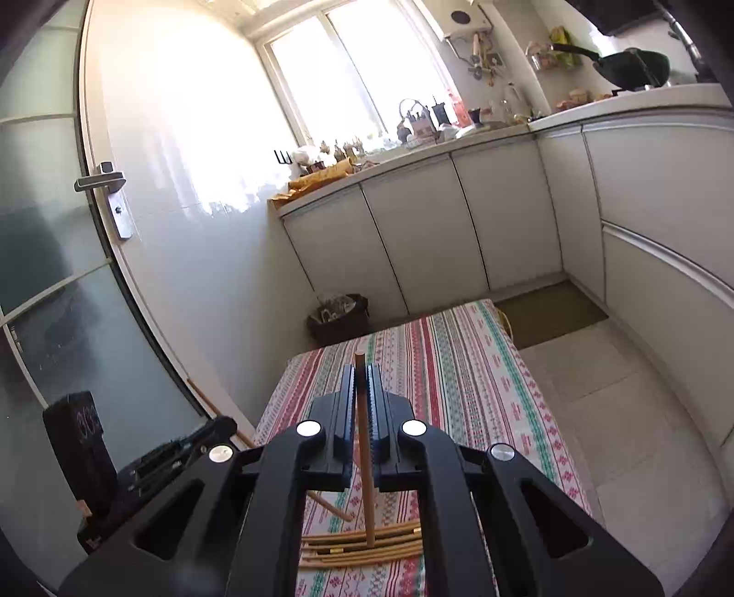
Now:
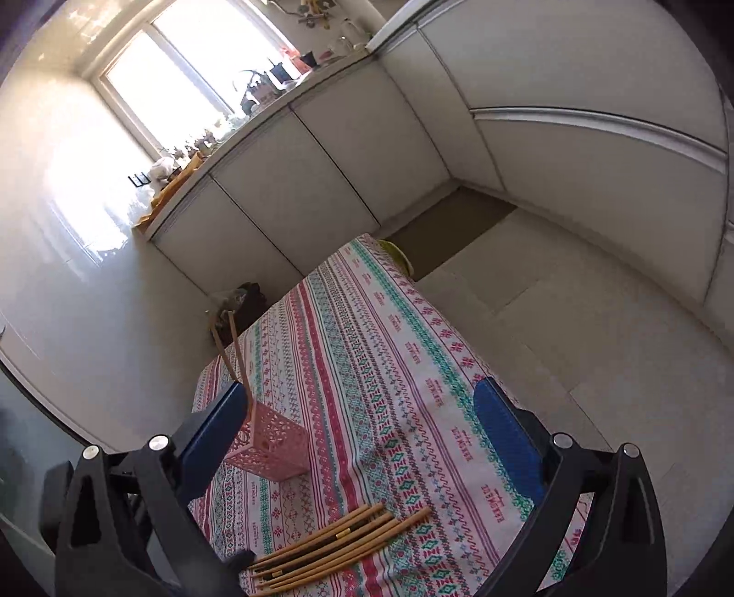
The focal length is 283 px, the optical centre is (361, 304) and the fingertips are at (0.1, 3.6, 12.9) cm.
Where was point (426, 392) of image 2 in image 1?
[519, 443]
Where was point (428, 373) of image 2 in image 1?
[523, 430]
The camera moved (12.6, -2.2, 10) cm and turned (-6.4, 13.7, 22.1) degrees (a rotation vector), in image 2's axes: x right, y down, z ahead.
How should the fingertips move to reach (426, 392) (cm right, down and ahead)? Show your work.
Same point in image 1: (519, 443)
Lens distortion: too large to triangulate
Depth ≈ 30.1 cm
Right of the camera ≈ 7.2 cm
Down from the camera ≈ 9.9 cm
From the fingertips = (right, down, depth) − fingertips = (7.2, 9.9, 30.1) − (0.1, 3.6, 12.9) = (7.1, 6.3, 17.2) cm
Between the fingers? no
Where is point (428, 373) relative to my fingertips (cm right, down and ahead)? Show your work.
Same point in image 1: (523, 430)
Lens distortion: too large to triangulate
Depth ≈ 32.1 cm
Right of the camera ≈ 7.8 cm
Down from the camera ≈ 8.2 cm
From the fingertips = (right, down, depth) − fingertips = (7.8, 8.2, 32.1) − (0.1, 3.6, 12.9) = (7.7, 4.6, 19.2) cm
Between the fingers? no
